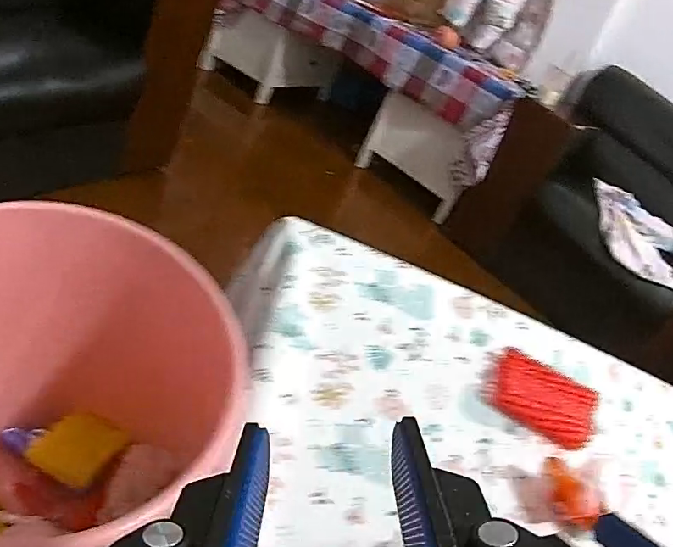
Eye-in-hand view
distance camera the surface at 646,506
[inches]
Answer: Approx. 13.7 inches.
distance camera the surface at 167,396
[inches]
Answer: Approx. 12.7 inches.
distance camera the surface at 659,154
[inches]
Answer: Approx. 63.3 inches.
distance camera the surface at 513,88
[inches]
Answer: Approx. 57.8 inches.
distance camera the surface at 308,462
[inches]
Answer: Approx. 10.9 inches.
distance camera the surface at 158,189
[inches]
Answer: Approx. 51.1 inches.
